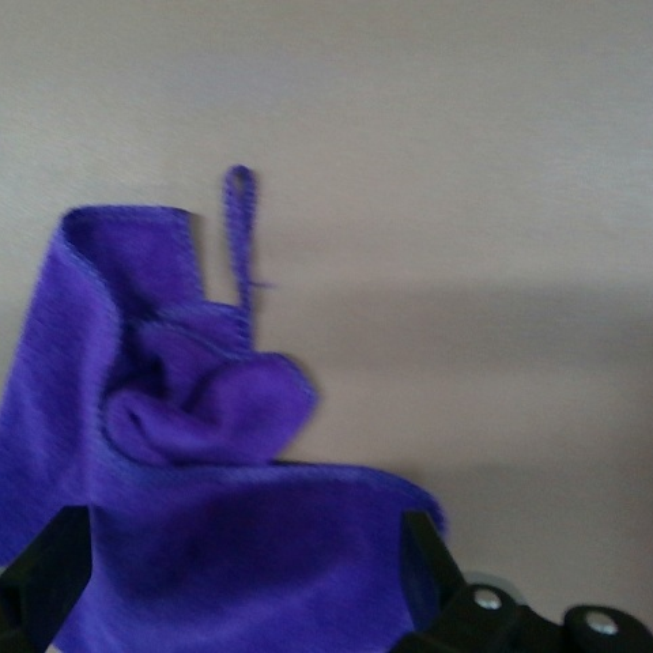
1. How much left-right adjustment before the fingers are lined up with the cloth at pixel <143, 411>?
That's 2.8 cm left.
